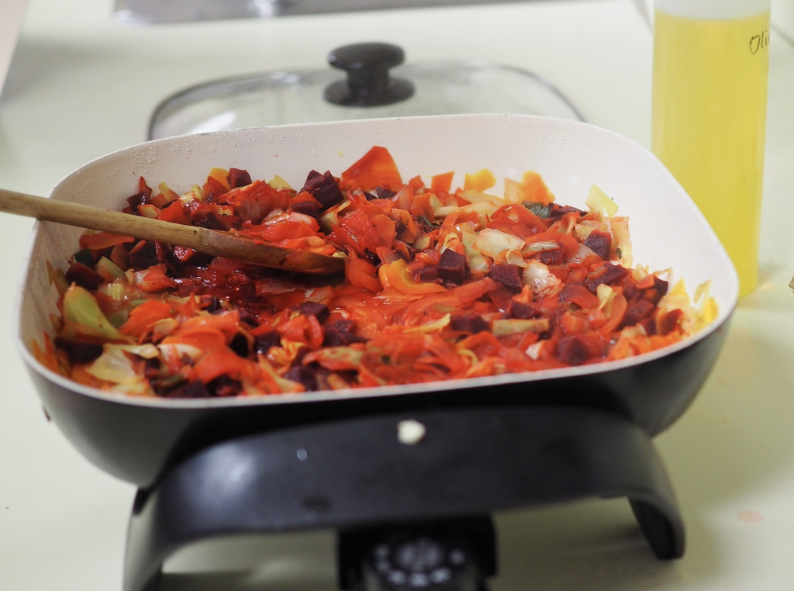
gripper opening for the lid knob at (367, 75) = 5.6 centimetres
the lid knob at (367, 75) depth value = 82.3 centimetres
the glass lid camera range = 83.7 centimetres
